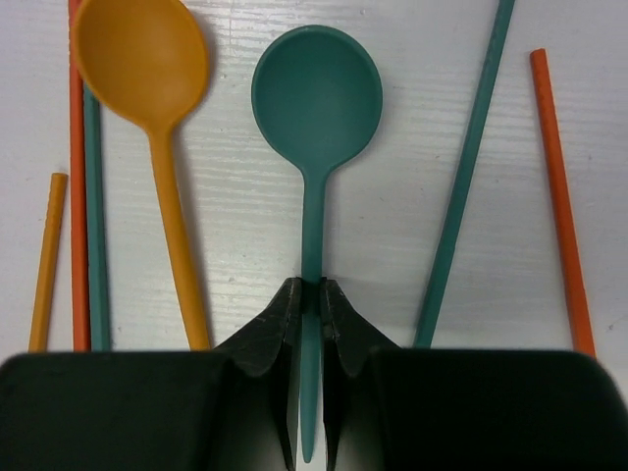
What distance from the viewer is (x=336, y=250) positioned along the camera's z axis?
0.148 m

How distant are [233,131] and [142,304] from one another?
3.29 inches

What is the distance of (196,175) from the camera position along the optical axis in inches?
5.72

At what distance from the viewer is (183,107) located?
0.135 m

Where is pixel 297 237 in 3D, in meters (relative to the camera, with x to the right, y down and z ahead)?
(-0.005, 0.002, 0.148)

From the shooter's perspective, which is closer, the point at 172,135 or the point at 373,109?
the point at 373,109

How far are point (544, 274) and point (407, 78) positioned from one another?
8.7 cm

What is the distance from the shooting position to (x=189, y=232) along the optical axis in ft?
0.499

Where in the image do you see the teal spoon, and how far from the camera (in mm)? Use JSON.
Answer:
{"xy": [316, 93], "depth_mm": 121}

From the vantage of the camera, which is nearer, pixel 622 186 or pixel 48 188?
pixel 622 186

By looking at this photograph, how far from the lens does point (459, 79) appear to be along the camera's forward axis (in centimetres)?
12.7

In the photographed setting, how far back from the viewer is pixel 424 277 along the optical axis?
0.147m

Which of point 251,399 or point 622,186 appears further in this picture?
point 622,186

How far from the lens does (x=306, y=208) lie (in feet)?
0.452

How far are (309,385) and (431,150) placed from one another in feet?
0.346

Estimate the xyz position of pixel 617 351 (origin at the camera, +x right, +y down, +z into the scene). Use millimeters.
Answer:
(119, 46, 148)

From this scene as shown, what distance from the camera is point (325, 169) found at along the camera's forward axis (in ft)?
0.429

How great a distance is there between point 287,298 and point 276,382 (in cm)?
4.6
